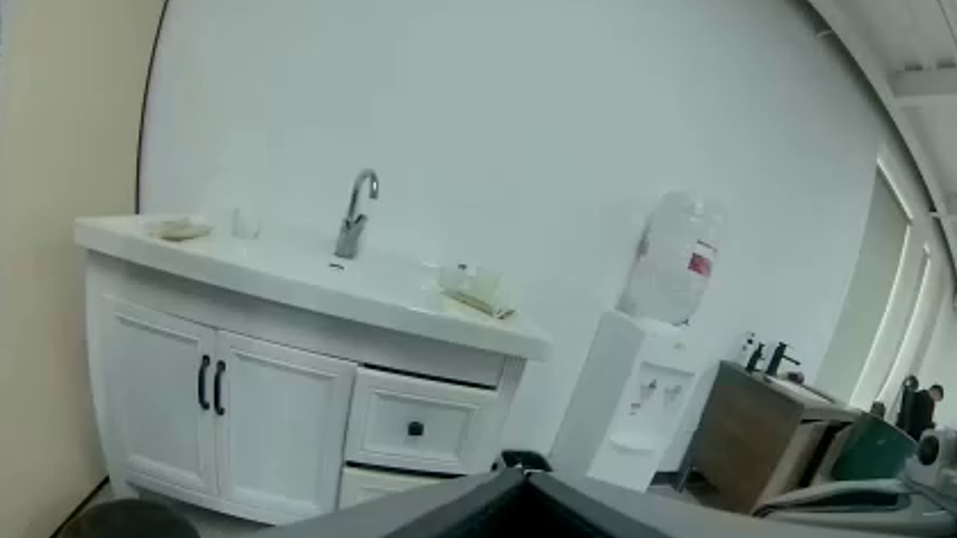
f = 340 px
(1) How much is the width of the drawer @ (409,422)? I need it in m. Roughly is fine. Just the number.
Solution: 0.30
(2) Compare the depth of the drawer @ (409,422) and the faucet @ (352,229). Which is farther?
Solution: faucet
(3) Find the real distance, not the image one, between the faucet @ (352,229) and the drawer @ (409,422). I need it in m. Roughly is fine. Just the number.
Solution: 0.54
